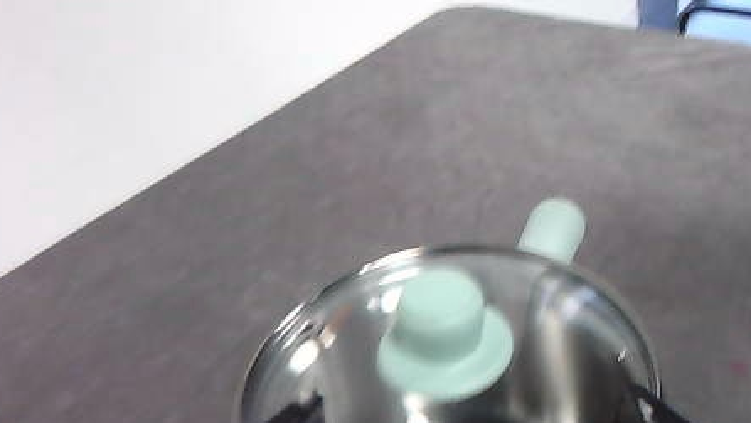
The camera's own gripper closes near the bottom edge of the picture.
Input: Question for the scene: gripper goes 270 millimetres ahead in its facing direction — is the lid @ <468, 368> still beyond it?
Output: No.
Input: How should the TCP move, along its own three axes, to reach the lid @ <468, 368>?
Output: Left by 2 millimetres; down by 68 millimetres; forward by 129 millimetres.
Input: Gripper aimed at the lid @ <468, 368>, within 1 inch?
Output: No.
